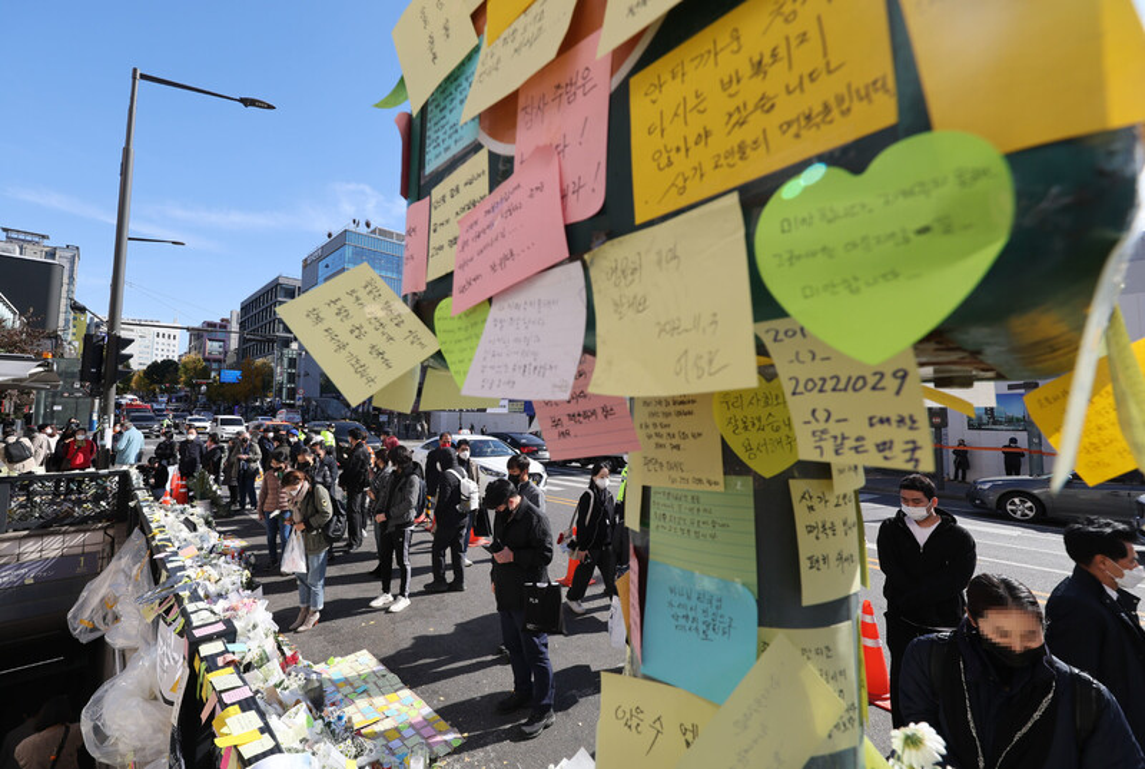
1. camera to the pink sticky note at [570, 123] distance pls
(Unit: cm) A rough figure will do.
31 cm
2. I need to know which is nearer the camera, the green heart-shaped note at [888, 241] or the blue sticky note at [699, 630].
the green heart-shaped note
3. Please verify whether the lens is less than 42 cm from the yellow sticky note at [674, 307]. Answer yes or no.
yes
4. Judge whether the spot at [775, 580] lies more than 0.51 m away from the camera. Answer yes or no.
no
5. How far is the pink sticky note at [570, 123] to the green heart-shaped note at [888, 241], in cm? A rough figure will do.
17 cm
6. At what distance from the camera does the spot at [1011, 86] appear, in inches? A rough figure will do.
7 in
